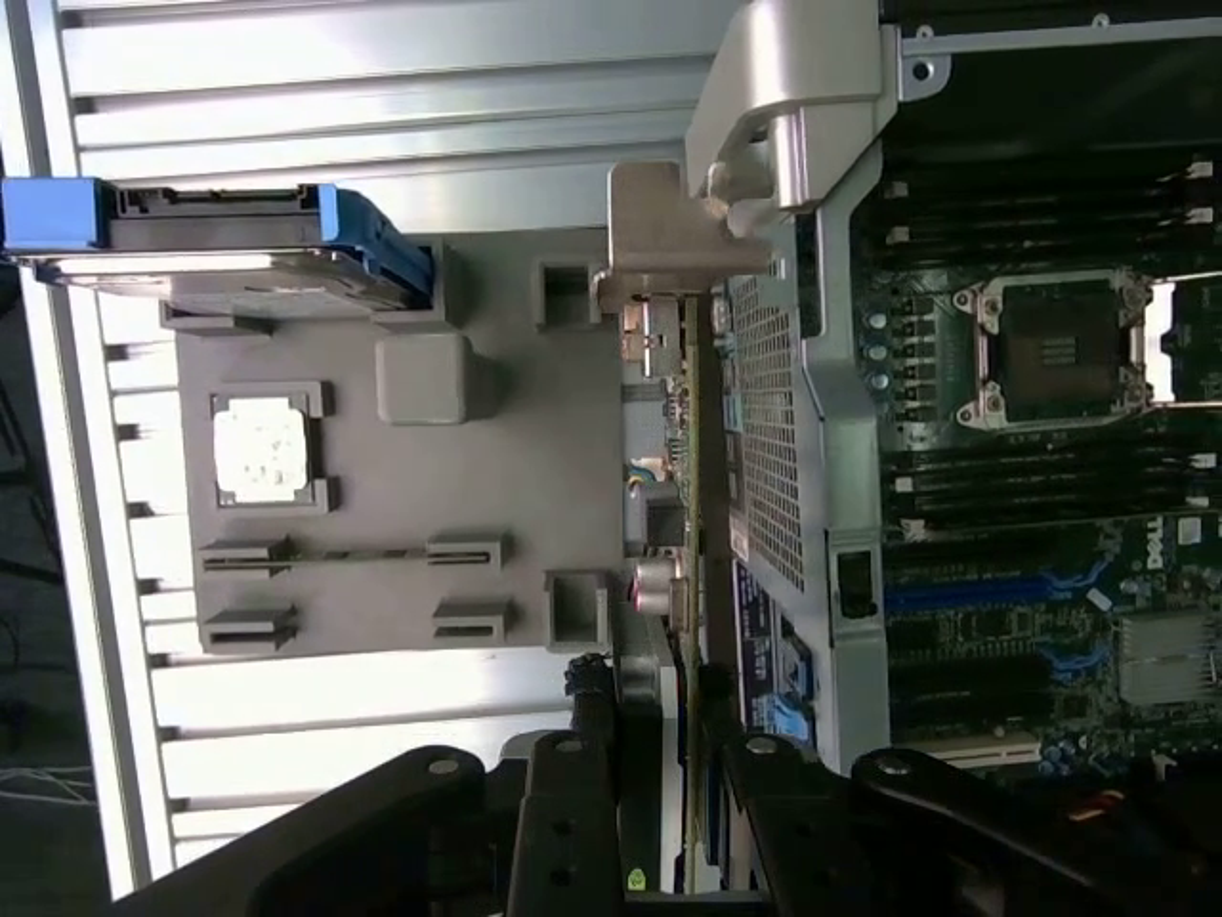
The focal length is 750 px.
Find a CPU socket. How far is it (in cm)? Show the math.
Position in the image: (1058, 335)
Edges: (977, 352), (1143, 349)
Apparent span = √((1143 - 977)² + (352 - 349)²) = 166 px
True span ≈ 8.2 cm
Depth = focal length · true span / apparent span = 750 · 8.2 / 166 = 37.0 cm
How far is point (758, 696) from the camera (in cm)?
37.7
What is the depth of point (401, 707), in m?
0.40
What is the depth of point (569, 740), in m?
0.11
